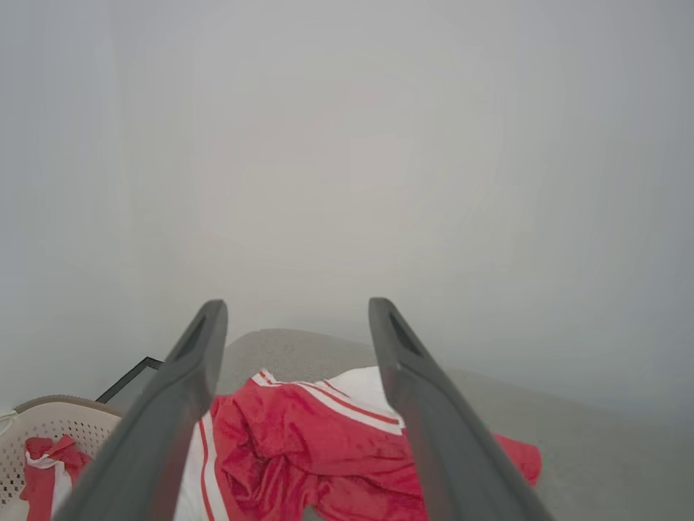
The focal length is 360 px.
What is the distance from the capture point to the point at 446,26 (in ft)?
1.487

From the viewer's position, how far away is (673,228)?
0.491 metres

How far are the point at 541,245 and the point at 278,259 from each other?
41.5cm

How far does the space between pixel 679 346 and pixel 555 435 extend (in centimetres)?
29.5

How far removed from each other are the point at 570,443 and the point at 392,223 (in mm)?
346

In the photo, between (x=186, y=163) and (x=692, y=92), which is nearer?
(x=692, y=92)

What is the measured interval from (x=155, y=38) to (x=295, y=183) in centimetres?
33.7

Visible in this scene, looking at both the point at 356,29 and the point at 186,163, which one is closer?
the point at 356,29

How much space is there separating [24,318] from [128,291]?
0.742 feet

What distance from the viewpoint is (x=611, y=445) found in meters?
0.414

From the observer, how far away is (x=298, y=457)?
27.7cm

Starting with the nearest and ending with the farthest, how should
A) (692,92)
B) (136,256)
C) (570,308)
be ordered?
(692,92)
(570,308)
(136,256)

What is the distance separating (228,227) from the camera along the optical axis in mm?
644

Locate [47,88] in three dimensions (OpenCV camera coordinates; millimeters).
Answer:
(-464, -268, 479)

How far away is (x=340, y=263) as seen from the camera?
2.031 ft

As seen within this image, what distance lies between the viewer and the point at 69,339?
61.5cm

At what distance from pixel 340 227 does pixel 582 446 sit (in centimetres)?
41.0

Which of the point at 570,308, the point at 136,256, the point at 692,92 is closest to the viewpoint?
the point at 692,92

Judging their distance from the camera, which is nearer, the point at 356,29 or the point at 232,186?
the point at 356,29

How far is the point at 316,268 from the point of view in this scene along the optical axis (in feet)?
2.079

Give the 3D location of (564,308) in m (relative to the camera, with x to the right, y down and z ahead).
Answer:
(0.319, 0.071, 0.563)

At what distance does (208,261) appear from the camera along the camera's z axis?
27.01 inches

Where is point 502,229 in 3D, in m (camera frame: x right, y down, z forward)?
(0.221, -0.045, 0.537)
